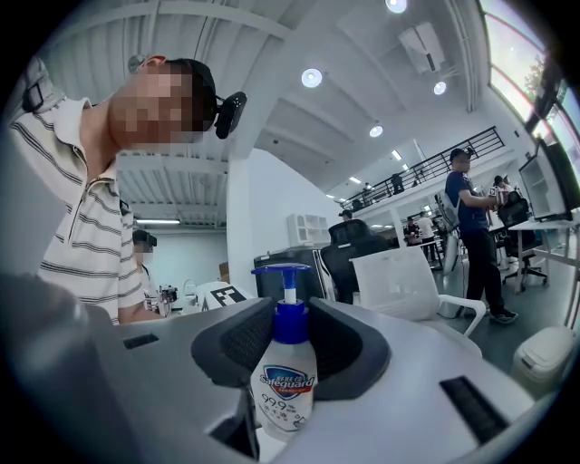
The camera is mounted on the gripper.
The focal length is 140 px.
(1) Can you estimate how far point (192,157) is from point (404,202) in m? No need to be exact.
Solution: In the real scene, point (404,202) and point (192,157) are separated by 6.1 metres, point to point.
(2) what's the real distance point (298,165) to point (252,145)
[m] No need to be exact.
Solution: The Euclidean distance from point (298,165) to point (252,145) measures 5.3 metres.
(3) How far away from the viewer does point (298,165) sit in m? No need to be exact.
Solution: The depth of point (298,165) is 6.2 metres.
